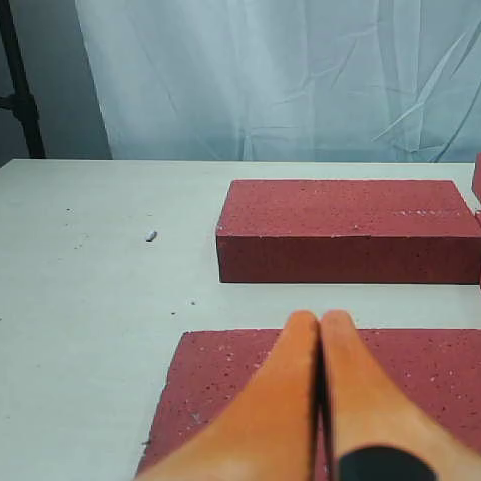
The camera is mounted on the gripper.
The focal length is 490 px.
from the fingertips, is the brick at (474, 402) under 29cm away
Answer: yes
